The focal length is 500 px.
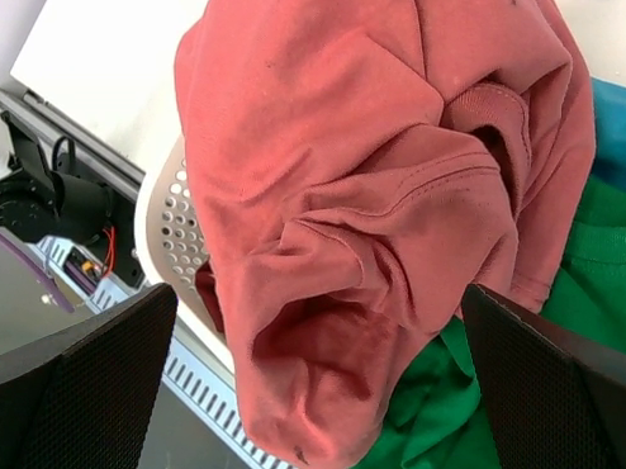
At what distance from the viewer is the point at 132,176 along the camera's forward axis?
524 millimetres

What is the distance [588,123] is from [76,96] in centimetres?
56.8

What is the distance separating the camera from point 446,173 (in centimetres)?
16.8

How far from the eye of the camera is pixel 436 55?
19.2cm

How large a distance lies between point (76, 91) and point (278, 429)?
0.526 metres

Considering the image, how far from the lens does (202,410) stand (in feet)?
1.405

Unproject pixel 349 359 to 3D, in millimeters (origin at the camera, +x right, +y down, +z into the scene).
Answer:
(17, 60, 240)

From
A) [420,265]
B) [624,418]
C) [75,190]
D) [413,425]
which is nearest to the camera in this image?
[624,418]

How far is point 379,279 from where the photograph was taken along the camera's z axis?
19.5 cm

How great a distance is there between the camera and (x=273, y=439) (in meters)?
0.225

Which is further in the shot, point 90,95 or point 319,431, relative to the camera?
point 90,95

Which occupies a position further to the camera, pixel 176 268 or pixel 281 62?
pixel 176 268

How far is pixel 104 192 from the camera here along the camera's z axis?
50.5 cm

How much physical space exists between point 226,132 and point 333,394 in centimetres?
12.8

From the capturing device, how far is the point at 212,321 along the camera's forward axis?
0.342 metres

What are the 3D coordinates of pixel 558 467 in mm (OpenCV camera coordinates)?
(45, 43, 90)

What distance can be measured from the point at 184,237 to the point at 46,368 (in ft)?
1.079

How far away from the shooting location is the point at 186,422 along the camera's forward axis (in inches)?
17.01

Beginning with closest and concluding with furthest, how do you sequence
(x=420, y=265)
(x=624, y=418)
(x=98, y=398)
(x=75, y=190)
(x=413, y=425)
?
(x=624, y=418) → (x=98, y=398) → (x=420, y=265) → (x=413, y=425) → (x=75, y=190)

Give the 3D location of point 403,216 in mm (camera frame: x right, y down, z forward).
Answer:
(32, -6, 175)

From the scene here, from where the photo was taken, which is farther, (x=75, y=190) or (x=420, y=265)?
(x=75, y=190)

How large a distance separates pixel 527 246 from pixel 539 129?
0.050 m

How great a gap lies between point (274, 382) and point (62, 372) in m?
0.126
